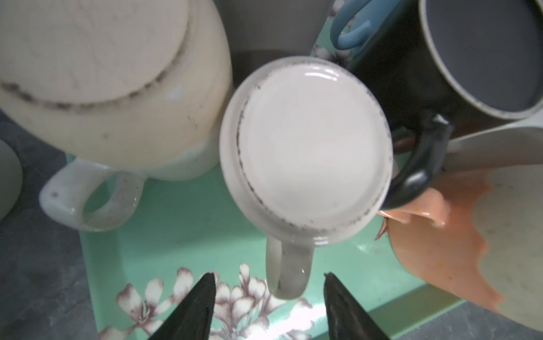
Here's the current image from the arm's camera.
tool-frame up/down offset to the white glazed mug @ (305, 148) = Up by 6 centimetres
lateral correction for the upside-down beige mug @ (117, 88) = Left
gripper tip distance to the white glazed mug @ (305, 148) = 6 centimetres
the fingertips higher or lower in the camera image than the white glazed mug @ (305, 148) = Lower
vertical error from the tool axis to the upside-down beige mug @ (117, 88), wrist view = Up by 8 centimetres
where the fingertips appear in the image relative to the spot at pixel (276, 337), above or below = Above
